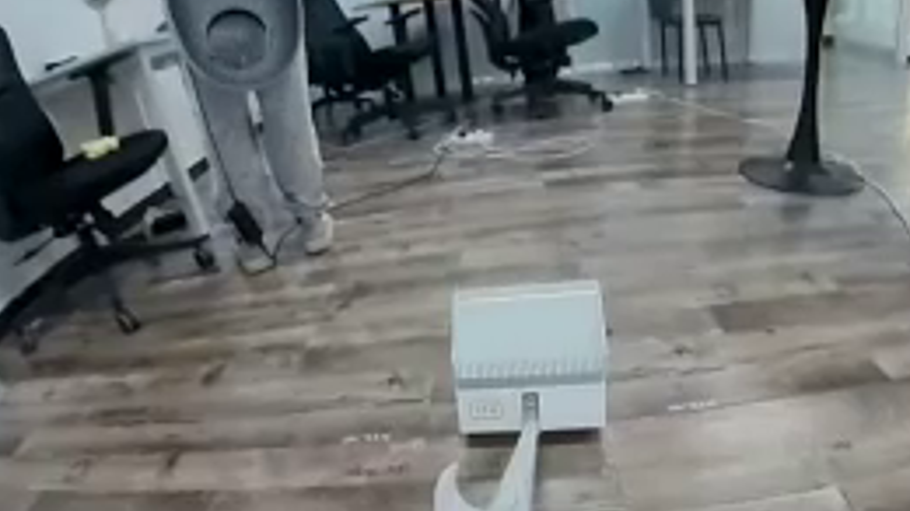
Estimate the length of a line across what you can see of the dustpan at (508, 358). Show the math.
True size ~ 21.6 cm
Endpoints: (453, 361), (607, 355)
Apparent size = sqrt((607 - 453)**2 + (361 - 355)**2) = 154 px
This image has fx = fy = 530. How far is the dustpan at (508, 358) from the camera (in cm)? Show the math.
Depth = focal length * true size / apparent size = 530 * 21.6 / 154 = 74.3 cm
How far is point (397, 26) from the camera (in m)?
2.862
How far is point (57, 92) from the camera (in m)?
1.603
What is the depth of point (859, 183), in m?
1.469
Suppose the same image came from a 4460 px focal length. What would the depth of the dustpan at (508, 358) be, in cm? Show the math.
Depth = focal length * true size / apparent size = 4460 * 21.6 / 154 = 625.6 cm
